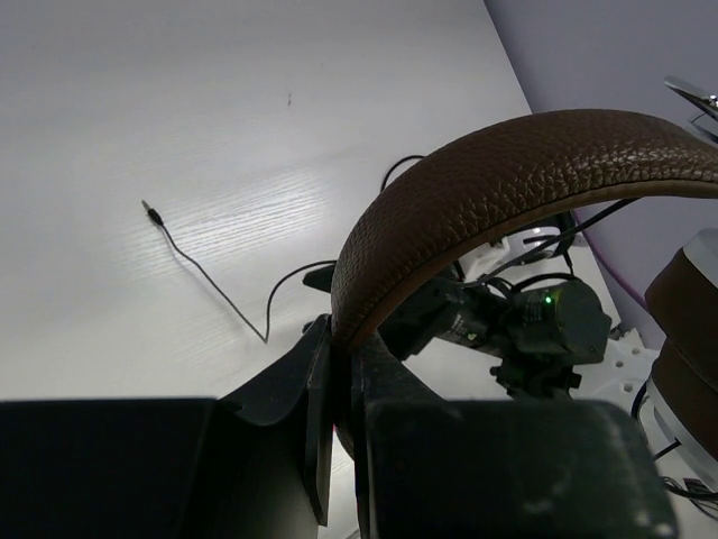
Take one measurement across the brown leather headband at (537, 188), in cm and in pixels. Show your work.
Actual span ≈ 8.5 cm
Edges: (335, 274), (680, 129)
Apparent span = √((680 - 335)² + (274 - 129)²) = 374 px
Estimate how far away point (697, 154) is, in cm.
8.7
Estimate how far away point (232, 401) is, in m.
0.077
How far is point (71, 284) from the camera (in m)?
0.424
